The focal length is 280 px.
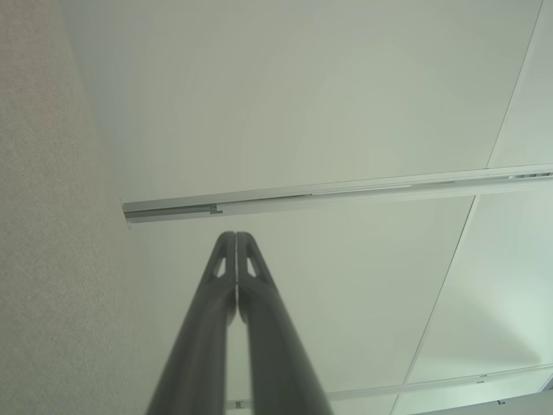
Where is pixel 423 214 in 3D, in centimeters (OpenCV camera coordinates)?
(44.2, 2.3, 91.0)

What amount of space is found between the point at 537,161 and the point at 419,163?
385 mm

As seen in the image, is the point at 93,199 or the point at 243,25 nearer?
the point at 93,199

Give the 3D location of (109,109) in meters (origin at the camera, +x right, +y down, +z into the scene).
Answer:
(-0.369, -0.220, 0.590)

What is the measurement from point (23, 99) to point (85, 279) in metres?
0.162

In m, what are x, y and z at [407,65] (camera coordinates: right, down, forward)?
(0.298, -0.324, 0.692)

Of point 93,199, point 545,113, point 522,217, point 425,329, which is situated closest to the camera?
point 93,199

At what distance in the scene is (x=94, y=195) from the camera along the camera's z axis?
11.45 inches

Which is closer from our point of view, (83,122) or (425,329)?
(83,122)

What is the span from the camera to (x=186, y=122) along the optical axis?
2.109 feet

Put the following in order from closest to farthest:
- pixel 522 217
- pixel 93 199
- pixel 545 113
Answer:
pixel 93 199, pixel 545 113, pixel 522 217

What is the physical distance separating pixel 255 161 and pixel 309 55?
0.262 meters

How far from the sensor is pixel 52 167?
0.218 meters

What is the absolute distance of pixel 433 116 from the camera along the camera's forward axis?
0.764m

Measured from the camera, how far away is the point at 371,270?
0.980m

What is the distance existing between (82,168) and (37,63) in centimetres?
10.0

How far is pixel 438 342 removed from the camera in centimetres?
122.6

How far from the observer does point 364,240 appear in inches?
36.14

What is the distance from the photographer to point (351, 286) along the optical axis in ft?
3.279

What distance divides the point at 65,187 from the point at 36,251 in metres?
0.074

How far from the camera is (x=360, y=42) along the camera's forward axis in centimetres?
64.8

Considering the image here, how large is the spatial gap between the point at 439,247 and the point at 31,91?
3.578ft

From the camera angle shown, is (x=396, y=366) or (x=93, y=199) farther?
(x=396, y=366)
